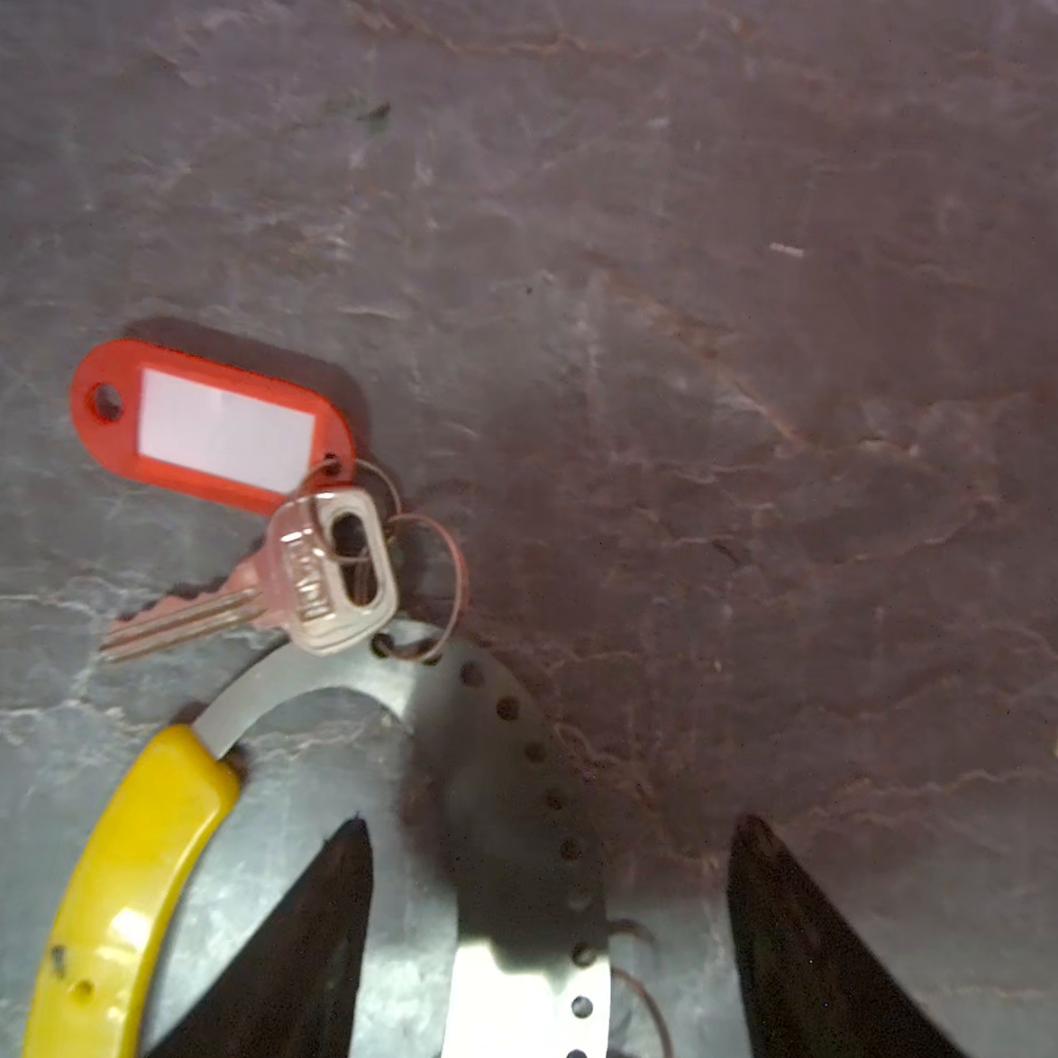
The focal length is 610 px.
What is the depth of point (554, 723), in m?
0.108
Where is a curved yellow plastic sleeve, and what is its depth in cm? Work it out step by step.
Position in the image: (177, 793)
Edge pixels: (69, 884), (167, 922)
Apparent span = √((167 - 69)² + (922 - 884)²) = 105 px
Actual span ≈ 1.7 cm
Depth = focal length × actual span / apparent span = 610 × 1.7 / 105 = 9.9 cm
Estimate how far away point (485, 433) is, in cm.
10.9
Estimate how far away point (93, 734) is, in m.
0.106
